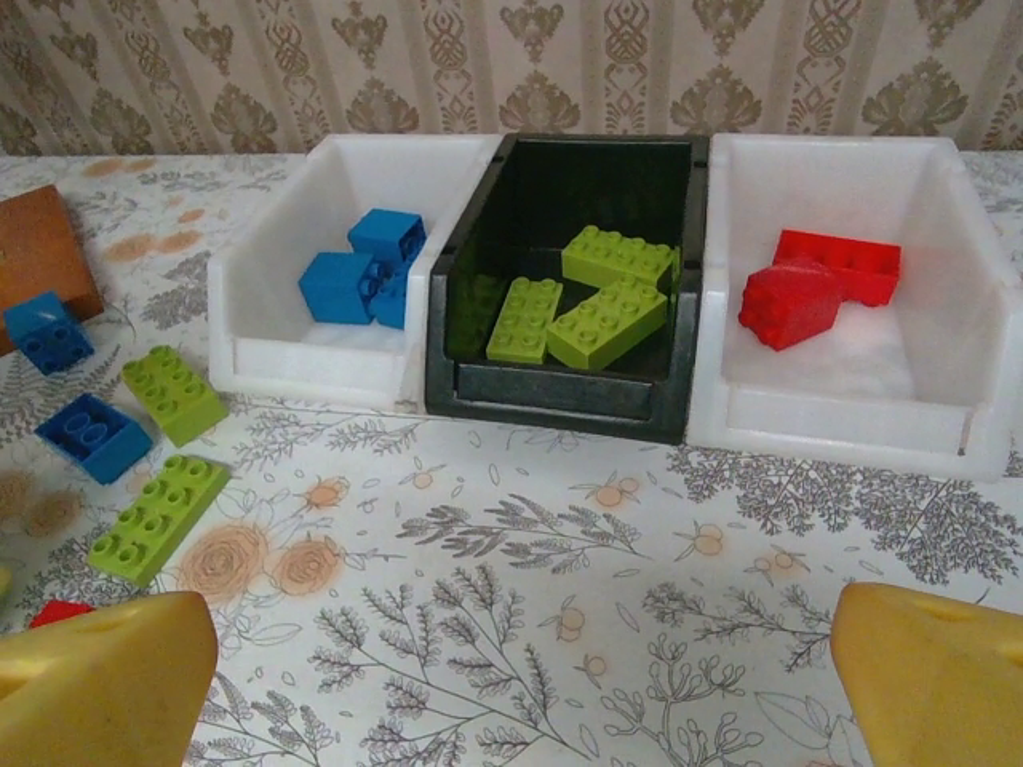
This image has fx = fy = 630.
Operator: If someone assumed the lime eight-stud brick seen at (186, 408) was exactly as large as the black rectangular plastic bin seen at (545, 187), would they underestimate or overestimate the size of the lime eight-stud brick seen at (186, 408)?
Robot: overestimate
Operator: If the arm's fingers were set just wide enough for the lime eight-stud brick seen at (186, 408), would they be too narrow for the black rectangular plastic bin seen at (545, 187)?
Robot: yes
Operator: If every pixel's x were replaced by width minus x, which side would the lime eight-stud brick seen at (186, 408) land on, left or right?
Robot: right
